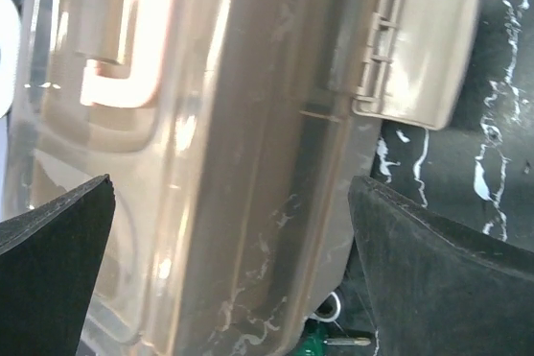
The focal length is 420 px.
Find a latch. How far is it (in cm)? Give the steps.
Location: (422, 25)
Endpoints: (368, 29), (470, 50)
Apparent size = sqrt((470 - 368)^2 + (50 - 29)^2) = 104 px
Physical size ≈ 5.5 cm
Depth = focal length * physical size / apparent size = 420 * 5.5 / 104 = 22.2 cm
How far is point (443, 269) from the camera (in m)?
0.08
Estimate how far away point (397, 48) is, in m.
0.24
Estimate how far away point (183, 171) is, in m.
0.19
